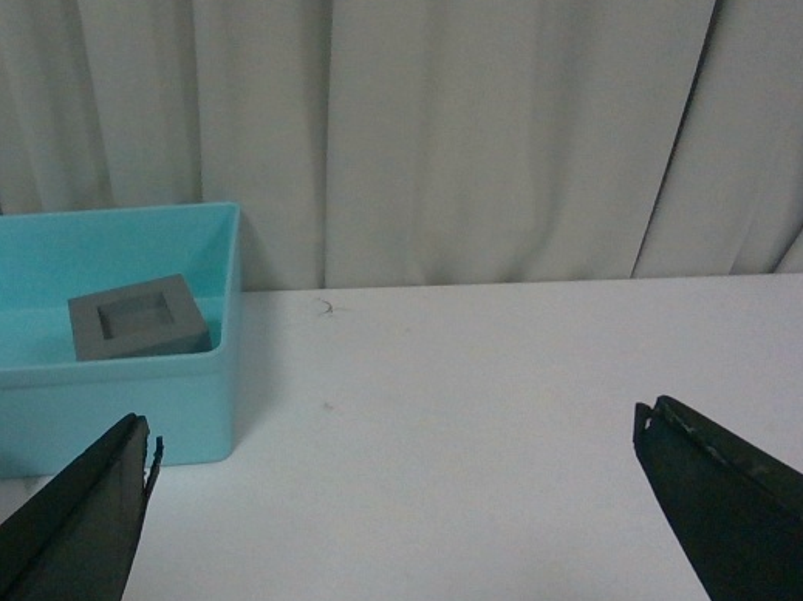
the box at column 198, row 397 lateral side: left
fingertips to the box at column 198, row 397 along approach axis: 23.1 centimeters
